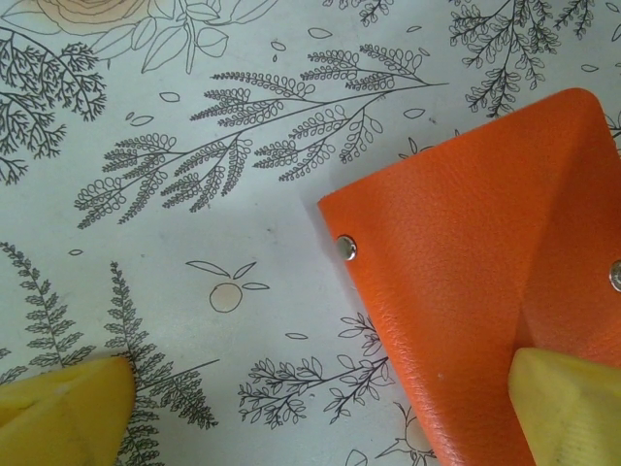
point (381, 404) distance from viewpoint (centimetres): 10.1
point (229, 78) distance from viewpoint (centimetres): 10.8
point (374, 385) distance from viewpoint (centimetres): 10.1
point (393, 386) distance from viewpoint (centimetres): 10.2
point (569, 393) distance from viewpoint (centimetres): 7.3
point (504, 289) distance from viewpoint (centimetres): 9.2
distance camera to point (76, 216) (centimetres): 10.0
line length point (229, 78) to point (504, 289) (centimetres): 9.3
